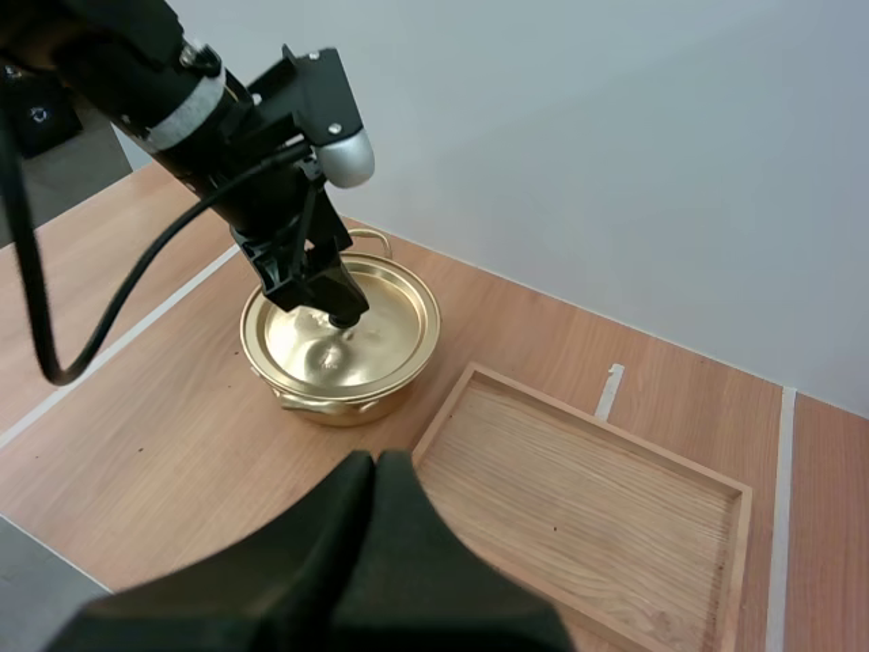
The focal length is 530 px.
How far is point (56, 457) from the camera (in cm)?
43.4
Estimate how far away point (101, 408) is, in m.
0.466
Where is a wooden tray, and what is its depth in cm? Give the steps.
Location: (604, 522)
Edges: (417, 447), (740, 593)
Size in the image = sqrt((740 - 417)^2 + (593 - 447)^2) = 354 px
Real size: about 26.0 cm
Depth = focal length * real size / size in the image = 530 * 26.0 / 354 = 38.9 cm
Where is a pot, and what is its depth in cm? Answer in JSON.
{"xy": [340, 376], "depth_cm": 42.1}
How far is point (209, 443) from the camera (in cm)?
45.1
